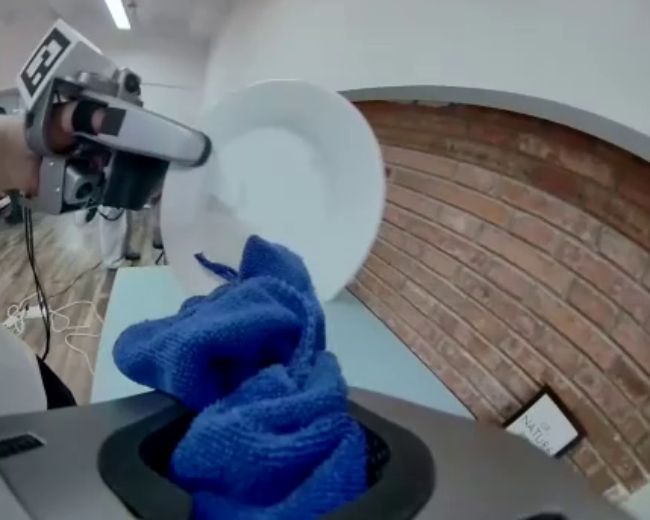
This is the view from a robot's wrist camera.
(1) Please verify whether the lens is less than 710 cm from point [167, 105]. (yes/no)
Solution: Yes.
(2) How far are the pale blue worktop at [388, 357] and point [468, 306] from each other, in centimeters? Answer in a sentence. It may not be in the frame, in which case answer "null".
Solution: I get 25.0 cm.
